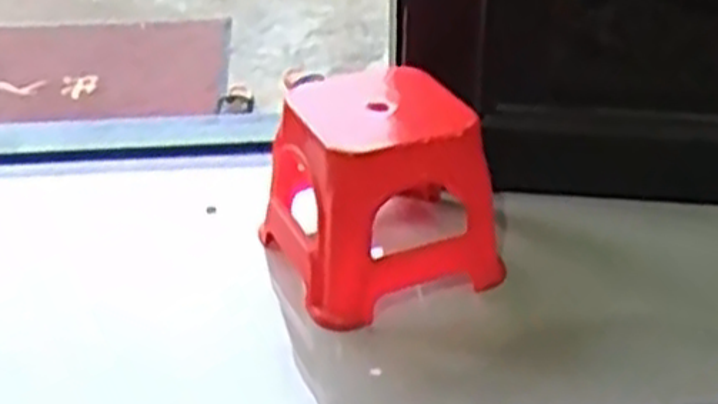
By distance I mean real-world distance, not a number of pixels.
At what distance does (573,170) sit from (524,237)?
158mm

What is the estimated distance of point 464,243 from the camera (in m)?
1.49

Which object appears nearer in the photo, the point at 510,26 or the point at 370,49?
the point at 510,26

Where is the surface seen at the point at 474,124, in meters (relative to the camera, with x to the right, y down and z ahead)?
(0.166, -0.111, 1.398)

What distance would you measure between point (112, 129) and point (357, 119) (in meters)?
0.76

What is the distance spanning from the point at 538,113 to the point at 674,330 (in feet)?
1.43

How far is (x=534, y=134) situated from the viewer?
168.0 centimetres

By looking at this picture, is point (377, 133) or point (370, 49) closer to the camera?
point (377, 133)

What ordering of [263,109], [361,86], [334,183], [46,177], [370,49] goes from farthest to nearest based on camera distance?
[370,49]
[263,109]
[46,177]
[361,86]
[334,183]

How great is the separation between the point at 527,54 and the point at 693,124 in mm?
305

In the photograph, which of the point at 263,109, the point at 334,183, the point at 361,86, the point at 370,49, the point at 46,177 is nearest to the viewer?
the point at 334,183

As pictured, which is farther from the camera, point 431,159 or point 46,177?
point 46,177

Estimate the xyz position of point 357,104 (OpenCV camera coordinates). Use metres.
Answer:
(-0.002, -0.146, 1.471)

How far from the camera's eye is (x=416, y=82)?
1.47 m

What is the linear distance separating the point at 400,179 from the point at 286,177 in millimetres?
250

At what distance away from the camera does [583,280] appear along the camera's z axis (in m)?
1.56

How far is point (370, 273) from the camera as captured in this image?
1447mm

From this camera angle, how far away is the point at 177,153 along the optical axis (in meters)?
1.95

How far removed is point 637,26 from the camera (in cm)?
161.8

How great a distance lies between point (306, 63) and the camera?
2397 mm

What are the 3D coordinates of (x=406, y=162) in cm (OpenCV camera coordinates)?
(6.6, -5.6, 137.1)

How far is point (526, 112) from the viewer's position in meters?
1.67

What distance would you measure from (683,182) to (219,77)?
1203mm
